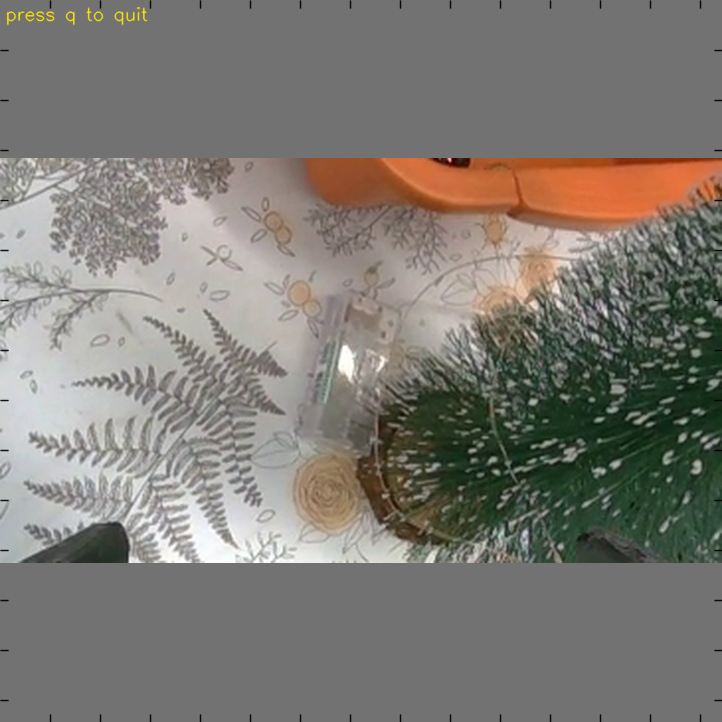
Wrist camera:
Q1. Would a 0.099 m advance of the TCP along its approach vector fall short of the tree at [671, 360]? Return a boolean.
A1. false

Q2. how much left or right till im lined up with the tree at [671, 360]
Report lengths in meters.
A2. 0.074 m to the right

